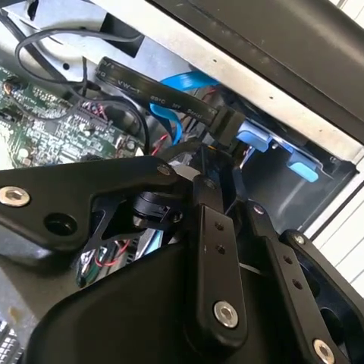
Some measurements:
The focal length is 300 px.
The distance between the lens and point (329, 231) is 353 millimeters.
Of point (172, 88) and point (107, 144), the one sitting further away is point (107, 144).
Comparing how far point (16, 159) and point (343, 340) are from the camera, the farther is point (16, 159).
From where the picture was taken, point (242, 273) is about 89 millimeters away.
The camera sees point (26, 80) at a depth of 274 millimeters.
